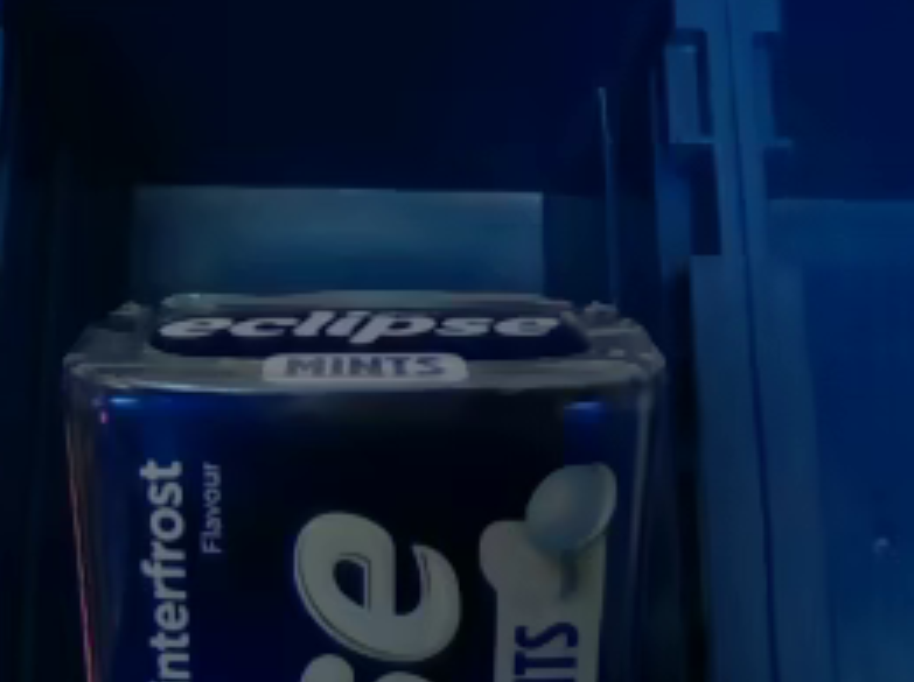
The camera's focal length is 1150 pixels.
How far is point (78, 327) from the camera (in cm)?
17.9
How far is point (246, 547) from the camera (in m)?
0.070
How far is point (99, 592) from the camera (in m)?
0.073
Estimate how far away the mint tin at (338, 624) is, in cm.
7.4
